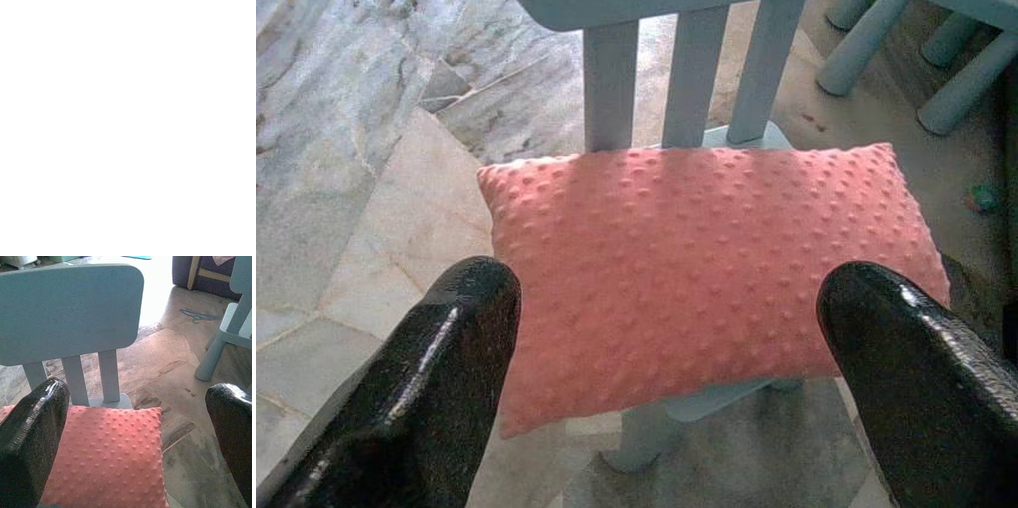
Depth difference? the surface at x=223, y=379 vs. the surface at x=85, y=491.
68 centimetres more distance.
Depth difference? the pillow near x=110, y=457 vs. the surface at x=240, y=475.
34 centimetres more distance.
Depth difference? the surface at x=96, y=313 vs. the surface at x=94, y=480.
6 centimetres more distance.
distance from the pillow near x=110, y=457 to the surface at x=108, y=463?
Somewhere around 1 centimetre.
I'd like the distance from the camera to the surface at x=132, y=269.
Its depth is about 44 centimetres.
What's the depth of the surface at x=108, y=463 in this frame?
Maybe 42 centimetres.
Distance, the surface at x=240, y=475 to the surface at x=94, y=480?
Around 37 centimetres.
